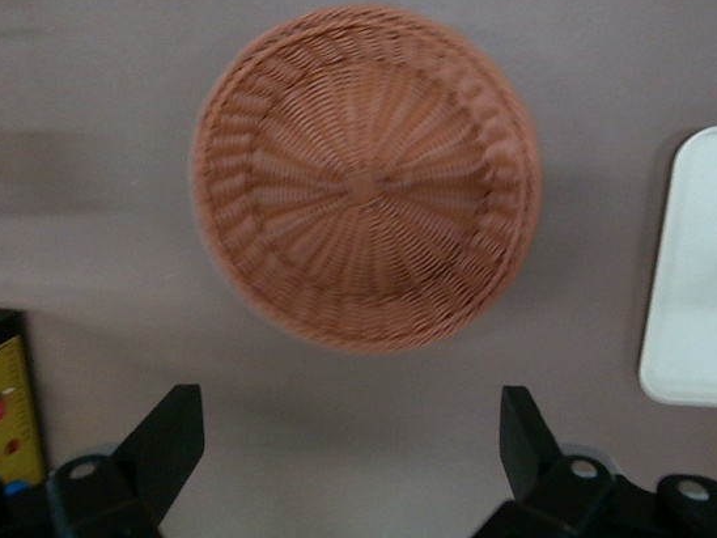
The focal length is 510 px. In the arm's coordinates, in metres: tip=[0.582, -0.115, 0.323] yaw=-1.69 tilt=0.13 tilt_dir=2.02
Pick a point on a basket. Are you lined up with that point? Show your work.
Basket: at (368, 174)
Spot straight below the gripper: (414, 208)
Gap right in the image ≈ -0.042 m
Gap up in the image ≈ 0.030 m
Image right, in the arm's axes = (cos(yaw), sin(yaw)) = (cos(-1.69), sin(-1.69)) = (-0.119, -0.993)
Image up, in the arm's axes = (-sin(yaw), cos(yaw)) = (0.993, -0.119)
Move = gap right * image right + gap up * image up = -0.042 * (-0.119, -0.993) + 0.030 * (0.993, -0.119) = (0.035, 0.038) m
Goal = tip + move = (0.582, -0.115) + (0.035, 0.038) = (0.617, -0.077) m
Length of the move = sqrt(0.035^2 + 0.038^2) = 0.052 m
Lined up (within 0.02 m)? 0.052 >= 0.02, so no
